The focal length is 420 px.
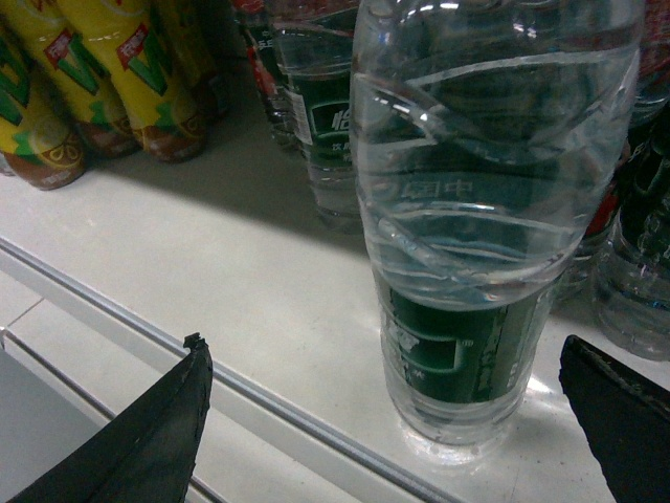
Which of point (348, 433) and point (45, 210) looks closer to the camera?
point (348, 433)

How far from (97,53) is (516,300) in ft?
1.234

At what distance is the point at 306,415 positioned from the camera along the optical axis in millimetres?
217

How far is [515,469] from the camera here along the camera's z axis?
18.4 cm

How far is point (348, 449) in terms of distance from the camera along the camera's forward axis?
0.205 m

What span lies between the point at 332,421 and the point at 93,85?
377 mm

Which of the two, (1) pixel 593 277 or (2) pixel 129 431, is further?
(1) pixel 593 277

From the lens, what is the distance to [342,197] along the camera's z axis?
284 mm

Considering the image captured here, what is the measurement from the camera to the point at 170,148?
394mm

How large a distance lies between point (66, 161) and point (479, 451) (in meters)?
0.433

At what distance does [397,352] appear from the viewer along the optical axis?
0.451ft

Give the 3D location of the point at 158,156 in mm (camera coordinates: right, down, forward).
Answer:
(-177, -100, 401)

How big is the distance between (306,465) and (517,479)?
102 millimetres

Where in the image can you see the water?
(487, 210)

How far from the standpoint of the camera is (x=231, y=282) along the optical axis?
0.292 m

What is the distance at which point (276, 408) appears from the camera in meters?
0.224

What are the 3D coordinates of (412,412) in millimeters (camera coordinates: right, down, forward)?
(28, 61, 169)

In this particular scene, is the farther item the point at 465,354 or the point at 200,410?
the point at 465,354
